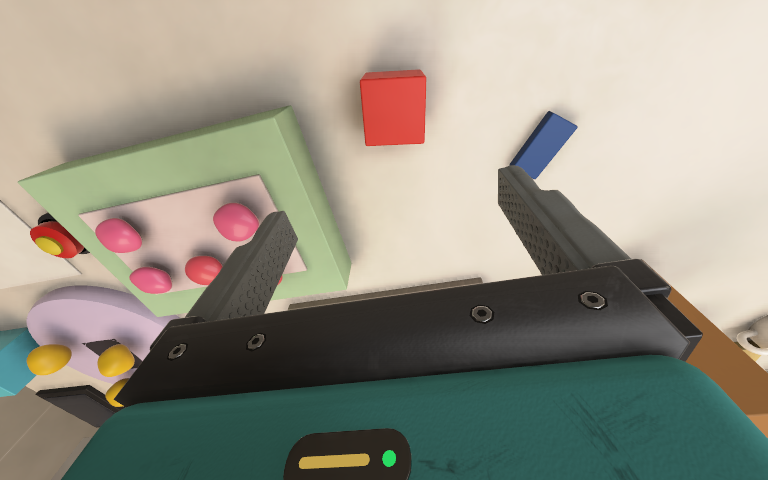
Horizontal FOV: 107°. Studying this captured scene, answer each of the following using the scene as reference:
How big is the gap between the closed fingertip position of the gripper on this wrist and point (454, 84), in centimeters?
22.9

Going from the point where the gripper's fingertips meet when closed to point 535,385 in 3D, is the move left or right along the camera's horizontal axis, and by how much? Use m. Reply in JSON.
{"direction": "right", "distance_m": 0.021}

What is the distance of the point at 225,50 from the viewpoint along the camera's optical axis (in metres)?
0.297

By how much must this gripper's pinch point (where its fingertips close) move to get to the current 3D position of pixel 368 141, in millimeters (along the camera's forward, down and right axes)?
(136, -81, -18)

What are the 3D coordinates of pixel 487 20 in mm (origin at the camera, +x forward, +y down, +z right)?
(276, -212, 100)

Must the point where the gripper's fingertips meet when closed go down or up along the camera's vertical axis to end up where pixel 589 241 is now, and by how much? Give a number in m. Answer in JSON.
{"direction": "down", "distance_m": 0.018}

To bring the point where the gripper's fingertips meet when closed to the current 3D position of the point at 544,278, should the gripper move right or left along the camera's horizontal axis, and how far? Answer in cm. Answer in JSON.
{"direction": "right", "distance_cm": 3.2}

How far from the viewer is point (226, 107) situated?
329 mm

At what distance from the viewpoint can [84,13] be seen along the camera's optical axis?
0.282 meters

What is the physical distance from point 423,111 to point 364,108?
5.6 cm

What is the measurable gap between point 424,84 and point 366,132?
6.8cm

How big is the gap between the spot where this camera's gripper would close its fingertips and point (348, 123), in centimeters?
22.3

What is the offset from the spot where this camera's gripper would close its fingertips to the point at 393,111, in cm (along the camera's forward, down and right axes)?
(11.9, -10.4, 0.6)

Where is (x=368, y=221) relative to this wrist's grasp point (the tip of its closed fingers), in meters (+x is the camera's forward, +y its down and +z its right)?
(0.262, -0.009, -0.025)

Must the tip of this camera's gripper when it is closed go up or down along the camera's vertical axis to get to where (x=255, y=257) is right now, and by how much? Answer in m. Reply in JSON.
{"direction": "down", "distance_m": 0.025}

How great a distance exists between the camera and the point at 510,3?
0.268 m

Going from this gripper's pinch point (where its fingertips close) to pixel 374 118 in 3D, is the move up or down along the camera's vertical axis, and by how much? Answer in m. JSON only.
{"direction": "up", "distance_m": 0.099}

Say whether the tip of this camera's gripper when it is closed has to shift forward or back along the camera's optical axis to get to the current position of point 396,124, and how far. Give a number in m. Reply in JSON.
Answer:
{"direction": "forward", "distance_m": 0.125}

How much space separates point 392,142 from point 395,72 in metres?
0.070

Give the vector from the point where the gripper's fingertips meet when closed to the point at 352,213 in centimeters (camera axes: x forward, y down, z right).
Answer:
(25.5, -2.0, -4.7)
